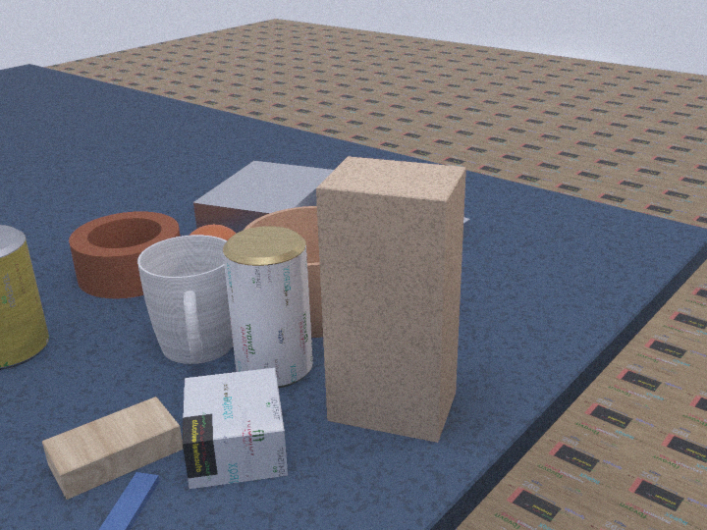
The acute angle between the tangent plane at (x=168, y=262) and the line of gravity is 1 deg.
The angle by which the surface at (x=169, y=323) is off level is 85 deg.
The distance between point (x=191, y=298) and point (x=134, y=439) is 12.2 cm.
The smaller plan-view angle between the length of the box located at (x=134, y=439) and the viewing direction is 55 deg.
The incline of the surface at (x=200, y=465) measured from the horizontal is 90 deg.
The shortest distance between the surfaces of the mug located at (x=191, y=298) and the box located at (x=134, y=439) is 4.8 cm.
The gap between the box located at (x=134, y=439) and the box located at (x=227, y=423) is 0.5 cm.
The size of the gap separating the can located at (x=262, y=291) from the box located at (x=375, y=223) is 3.5 cm.
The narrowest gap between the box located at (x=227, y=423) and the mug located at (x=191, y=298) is 4.0 cm.
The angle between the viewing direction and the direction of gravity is 63 deg.
